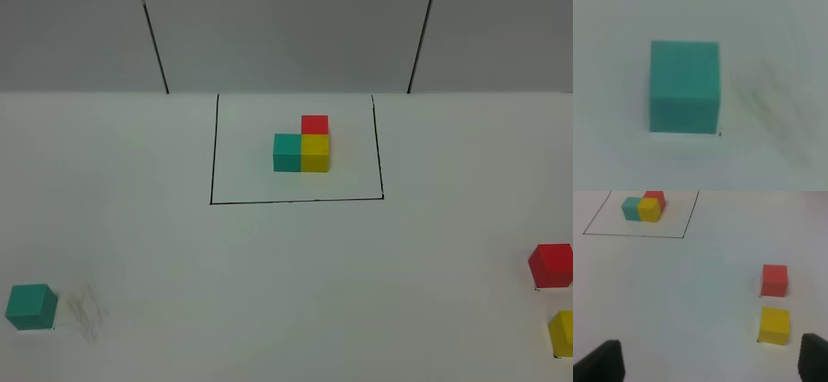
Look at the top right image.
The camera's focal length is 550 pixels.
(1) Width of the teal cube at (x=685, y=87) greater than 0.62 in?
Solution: yes
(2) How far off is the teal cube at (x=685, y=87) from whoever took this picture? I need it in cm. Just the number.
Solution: 28
